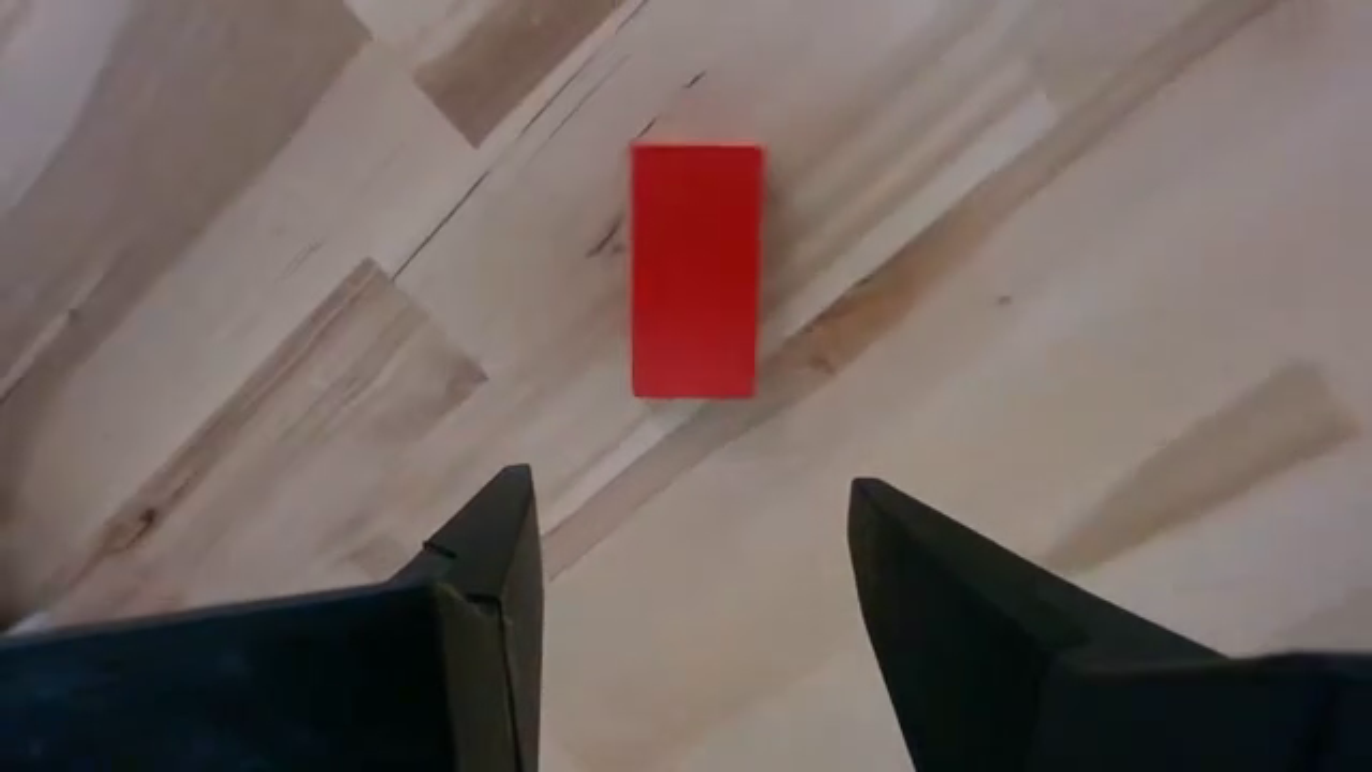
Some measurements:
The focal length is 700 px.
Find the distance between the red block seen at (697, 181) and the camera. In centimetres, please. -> 16.2 cm.
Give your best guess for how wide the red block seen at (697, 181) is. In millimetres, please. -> 31 mm.
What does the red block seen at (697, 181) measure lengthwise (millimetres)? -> 61 mm.
